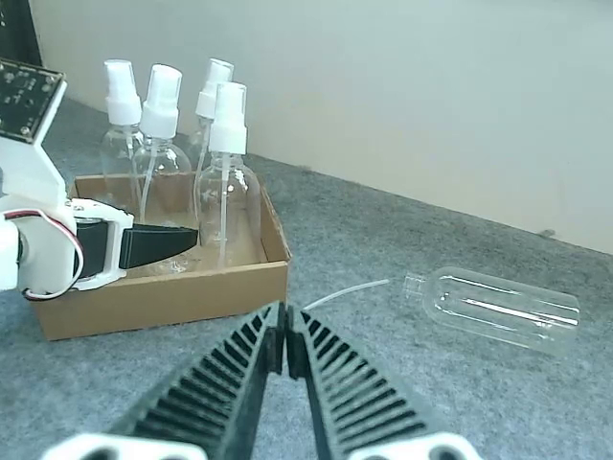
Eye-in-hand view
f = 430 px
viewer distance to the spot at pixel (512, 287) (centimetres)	34.8
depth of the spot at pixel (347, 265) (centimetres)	35.7
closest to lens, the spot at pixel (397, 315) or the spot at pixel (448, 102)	spot at pixel (397, 315)
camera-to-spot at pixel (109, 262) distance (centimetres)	25.1
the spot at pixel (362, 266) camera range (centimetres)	35.9
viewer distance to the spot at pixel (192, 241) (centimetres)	29.5
